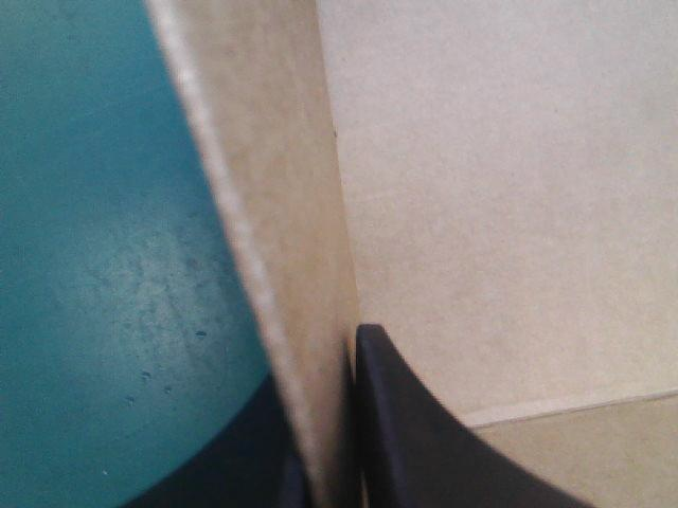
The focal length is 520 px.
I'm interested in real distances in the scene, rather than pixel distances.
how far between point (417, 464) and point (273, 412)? About 0.025 metres.
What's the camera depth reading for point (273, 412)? About 0.082 metres.
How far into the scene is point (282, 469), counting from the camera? About 0.066 metres.
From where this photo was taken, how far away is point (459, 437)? About 0.074 metres.
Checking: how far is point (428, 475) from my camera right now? About 0.064 metres.
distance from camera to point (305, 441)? About 0.075 metres.
